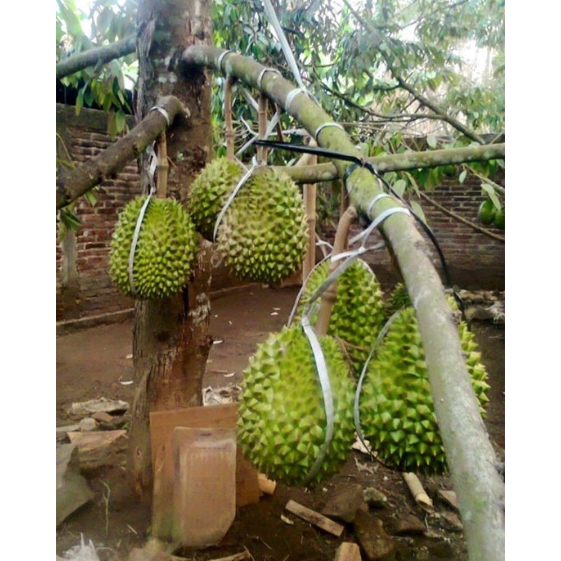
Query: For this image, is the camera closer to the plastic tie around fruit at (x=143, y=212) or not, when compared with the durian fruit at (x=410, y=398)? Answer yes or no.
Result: No
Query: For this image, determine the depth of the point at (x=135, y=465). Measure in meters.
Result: 2.206 meters
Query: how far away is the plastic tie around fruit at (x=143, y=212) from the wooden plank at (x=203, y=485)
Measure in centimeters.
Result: 66.2 centimeters
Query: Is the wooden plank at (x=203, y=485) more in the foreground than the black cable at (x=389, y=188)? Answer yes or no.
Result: No
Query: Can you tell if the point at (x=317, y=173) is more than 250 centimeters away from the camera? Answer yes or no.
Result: No
